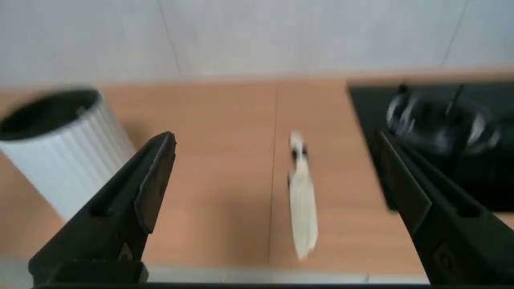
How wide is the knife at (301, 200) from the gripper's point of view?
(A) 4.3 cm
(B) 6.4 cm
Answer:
A
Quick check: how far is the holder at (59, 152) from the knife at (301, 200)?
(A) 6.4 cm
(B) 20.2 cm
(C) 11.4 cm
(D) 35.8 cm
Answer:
D
